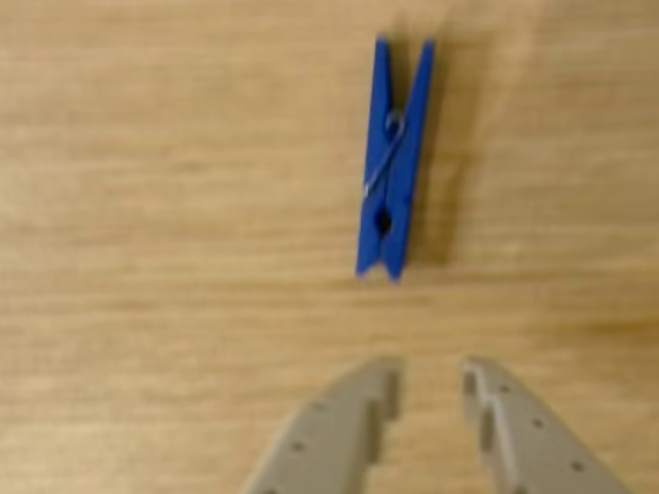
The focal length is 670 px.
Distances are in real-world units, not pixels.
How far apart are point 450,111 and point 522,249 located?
0.036 meters

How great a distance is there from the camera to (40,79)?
0.148m

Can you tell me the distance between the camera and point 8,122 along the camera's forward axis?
151 millimetres

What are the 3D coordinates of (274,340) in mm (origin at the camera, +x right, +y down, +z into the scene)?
(-13, 23, 160)

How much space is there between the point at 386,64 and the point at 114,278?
0.272 ft

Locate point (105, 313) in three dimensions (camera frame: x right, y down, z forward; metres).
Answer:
(-0.057, 0.017, 0.160)

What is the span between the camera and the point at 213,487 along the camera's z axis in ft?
0.562

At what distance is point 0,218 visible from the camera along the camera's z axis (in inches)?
6.12

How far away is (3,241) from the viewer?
15.7 cm

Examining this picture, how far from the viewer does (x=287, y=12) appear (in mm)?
141

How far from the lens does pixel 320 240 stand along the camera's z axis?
0.153 m

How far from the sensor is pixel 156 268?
0.157 metres

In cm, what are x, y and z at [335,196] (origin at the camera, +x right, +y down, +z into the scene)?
(0.1, -1.1, 15.0)

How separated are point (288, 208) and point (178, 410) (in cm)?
6.1

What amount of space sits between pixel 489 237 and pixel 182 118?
7.6 cm

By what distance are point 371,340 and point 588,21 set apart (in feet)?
0.295

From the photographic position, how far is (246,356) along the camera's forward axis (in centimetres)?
16.1

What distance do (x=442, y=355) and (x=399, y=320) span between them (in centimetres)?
1.4
